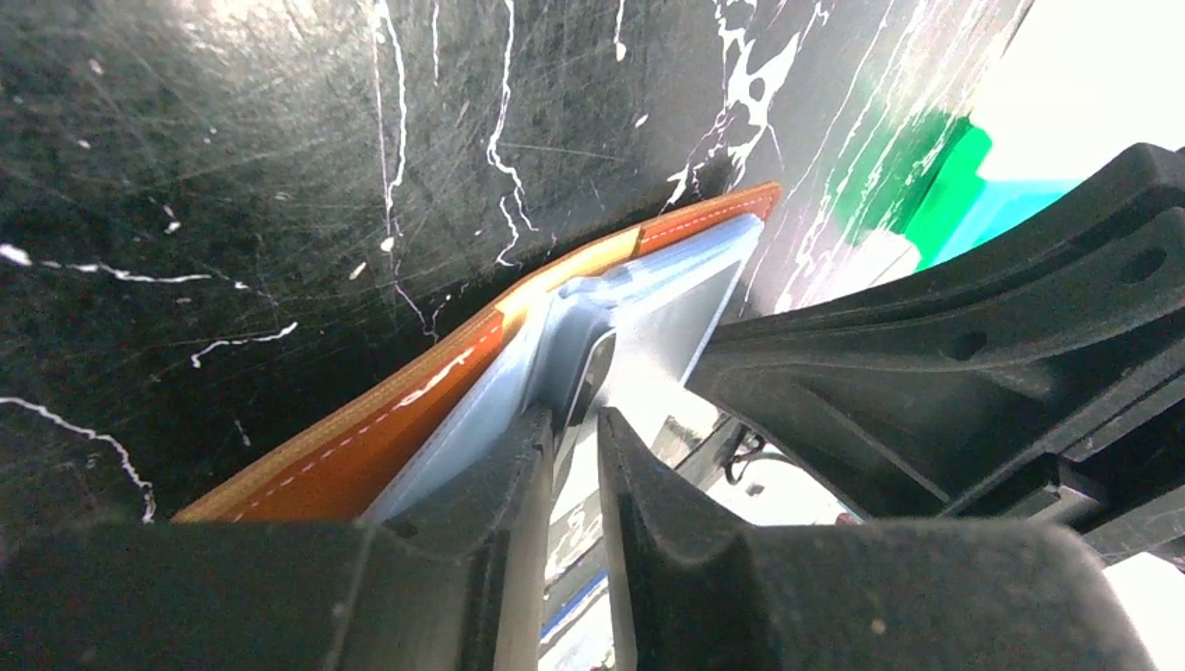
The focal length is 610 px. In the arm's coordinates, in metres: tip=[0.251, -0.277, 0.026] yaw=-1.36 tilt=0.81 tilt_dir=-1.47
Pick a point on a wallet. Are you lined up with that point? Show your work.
Wallet: pixel (323, 475)
Where the gripper would land if it went straight down: (571, 413)
Error right in the picture ~ -0.051 m
Error up in the picture ~ 0.049 m (measured parallel to the ground, though from here the point appears below the landing spot)
Picture right, in the arm's axes = (cos(yaw), sin(yaw)) = (cos(-1.36), sin(-1.36)) = (0.209, -0.978)
Picture up, in the arm's axes = (-sin(yaw), cos(yaw)) = (0.978, 0.209)
Move = error right * picture right + error up * picture up = -0.051 * (0.209, -0.978) + 0.049 * (0.978, 0.209) = (0.037, 0.060) m
Goal = tip + move = (0.251, -0.277) + (0.037, 0.060) = (0.288, -0.217) m
Length of the move = sqrt(0.037**2 + 0.060**2) = 0.070 m
Lined up (within 0.02 m)? 0.070 >= 0.02, so no
